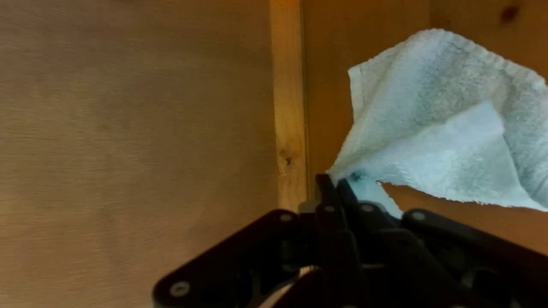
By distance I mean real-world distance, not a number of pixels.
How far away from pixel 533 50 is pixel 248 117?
0.758 feet

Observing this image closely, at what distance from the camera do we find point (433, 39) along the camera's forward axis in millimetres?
165

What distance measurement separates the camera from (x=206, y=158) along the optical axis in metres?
0.301

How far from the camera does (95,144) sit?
9.99 inches

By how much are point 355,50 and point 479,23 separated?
0.108m

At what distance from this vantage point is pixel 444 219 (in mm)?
120

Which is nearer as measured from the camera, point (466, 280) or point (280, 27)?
point (466, 280)

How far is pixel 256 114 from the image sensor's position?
33.2cm

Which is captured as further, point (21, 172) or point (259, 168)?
point (259, 168)

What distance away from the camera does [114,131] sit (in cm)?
26.1

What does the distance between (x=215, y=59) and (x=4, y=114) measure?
0.172 meters

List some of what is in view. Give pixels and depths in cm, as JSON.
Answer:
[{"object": "towel", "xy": [432, 89], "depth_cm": 16.9}]

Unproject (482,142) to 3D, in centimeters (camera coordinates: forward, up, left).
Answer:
(16.3, 0.7, -10.7)

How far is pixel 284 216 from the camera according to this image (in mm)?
120

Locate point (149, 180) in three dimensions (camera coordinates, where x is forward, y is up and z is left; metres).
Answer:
(0.274, -0.021, 0.111)

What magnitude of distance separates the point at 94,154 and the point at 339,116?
227mm

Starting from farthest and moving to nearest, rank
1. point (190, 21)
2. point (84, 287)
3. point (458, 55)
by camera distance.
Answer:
point (190, 21) → point (84, 287) → point (458, 55)

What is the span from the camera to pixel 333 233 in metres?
0.103
